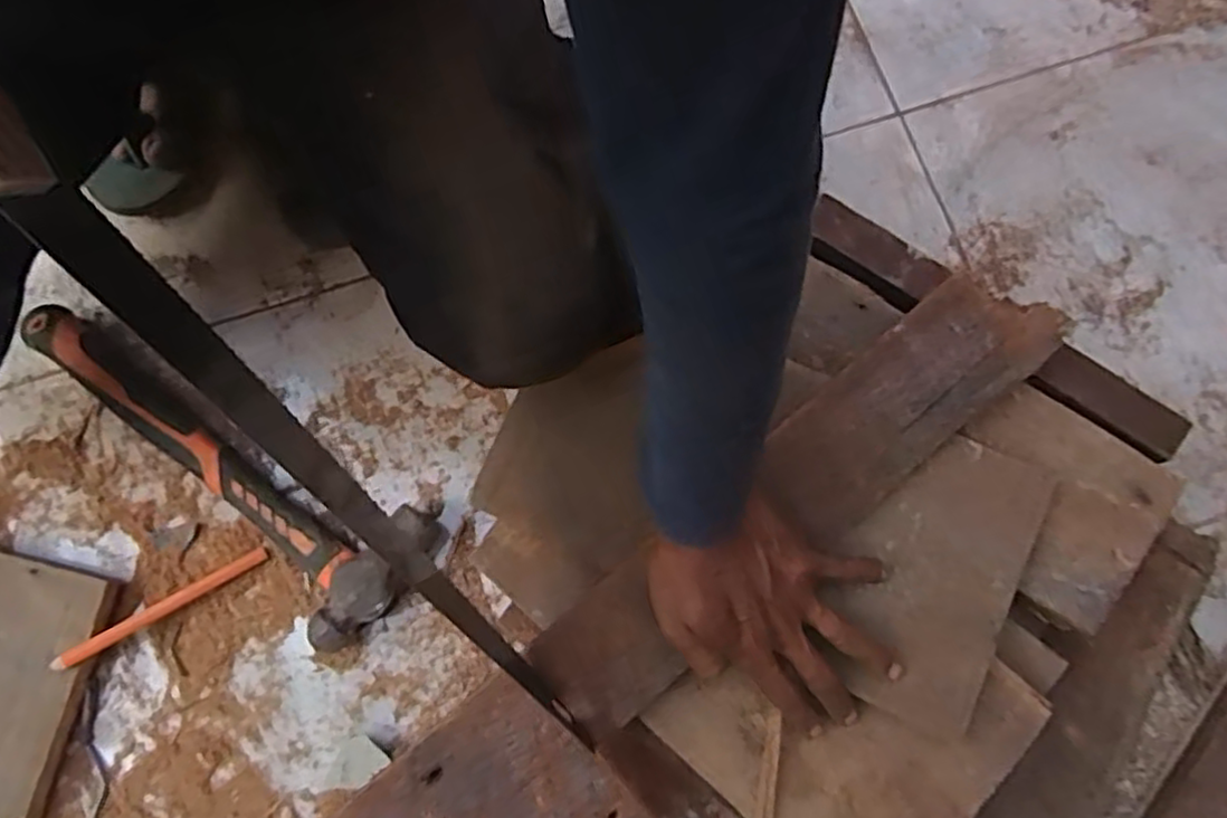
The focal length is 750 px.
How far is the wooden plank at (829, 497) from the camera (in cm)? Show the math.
Edge pixels: (565, 708), (1030, 306)
Physical size ≈ 39.6 cm
Apparent size = sqrt((1030 - 565)^2 + (708 - 306)^2) = 615 px
Distance from the camera = focal length * physical size / apparent size = 750 * 39.6 / 615 = 48.3 cm
